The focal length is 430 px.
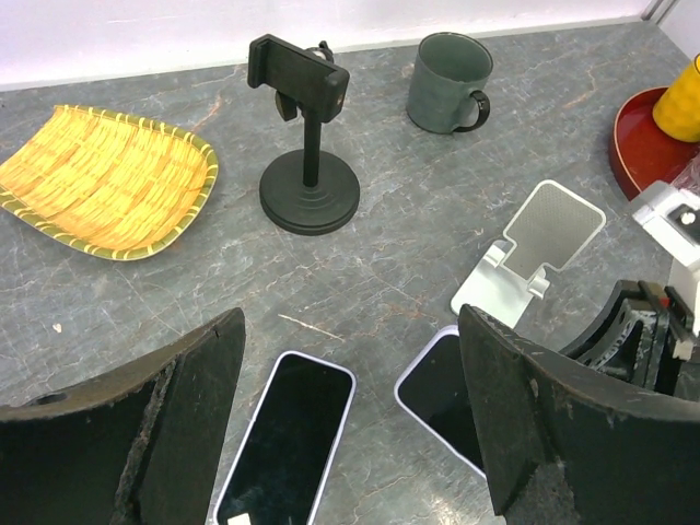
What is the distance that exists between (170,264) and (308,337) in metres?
0.159

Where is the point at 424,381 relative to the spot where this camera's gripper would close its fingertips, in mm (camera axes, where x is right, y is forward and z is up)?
(51, 159, -66)

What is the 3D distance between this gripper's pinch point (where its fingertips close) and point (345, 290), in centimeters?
28.8

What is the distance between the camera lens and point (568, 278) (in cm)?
47.3

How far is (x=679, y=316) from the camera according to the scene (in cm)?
21.5

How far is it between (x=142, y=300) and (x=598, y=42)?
30.69 inches

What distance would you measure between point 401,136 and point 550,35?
1.187 ft

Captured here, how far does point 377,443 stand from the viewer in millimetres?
371

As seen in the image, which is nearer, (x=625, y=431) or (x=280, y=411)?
(x=625, y=431)

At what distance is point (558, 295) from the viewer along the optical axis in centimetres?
46.2

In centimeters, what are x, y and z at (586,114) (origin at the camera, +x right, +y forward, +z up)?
(33.0, 60.8, 21.5)

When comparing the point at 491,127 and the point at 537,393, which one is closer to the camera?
the point at 537,393

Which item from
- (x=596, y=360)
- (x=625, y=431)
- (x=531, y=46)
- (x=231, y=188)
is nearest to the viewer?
(x=625, y=431)

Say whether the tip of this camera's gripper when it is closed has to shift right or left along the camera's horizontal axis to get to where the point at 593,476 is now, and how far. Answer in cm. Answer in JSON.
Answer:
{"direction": "right", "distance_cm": 3.8}

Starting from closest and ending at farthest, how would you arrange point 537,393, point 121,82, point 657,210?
point 537,393 < point 657,210 < point 121,82

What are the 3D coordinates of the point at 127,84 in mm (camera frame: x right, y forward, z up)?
(-290, 537, 227)

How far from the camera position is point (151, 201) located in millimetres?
452

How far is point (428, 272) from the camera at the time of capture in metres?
0.457

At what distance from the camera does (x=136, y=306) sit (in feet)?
1.327

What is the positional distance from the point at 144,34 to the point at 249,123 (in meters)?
0.180

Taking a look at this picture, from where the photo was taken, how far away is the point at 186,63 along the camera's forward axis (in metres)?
0.569

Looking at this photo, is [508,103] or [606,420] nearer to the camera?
[606,420]

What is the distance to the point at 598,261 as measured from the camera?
488 mm

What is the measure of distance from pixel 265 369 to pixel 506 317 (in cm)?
24.5

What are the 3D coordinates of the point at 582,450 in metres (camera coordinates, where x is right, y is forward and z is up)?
(0.037, 0.069, -0.030)

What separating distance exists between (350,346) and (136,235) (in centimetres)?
24.0

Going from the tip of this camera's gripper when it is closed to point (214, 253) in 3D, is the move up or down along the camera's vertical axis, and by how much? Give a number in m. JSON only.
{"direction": "up", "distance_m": 0.030}
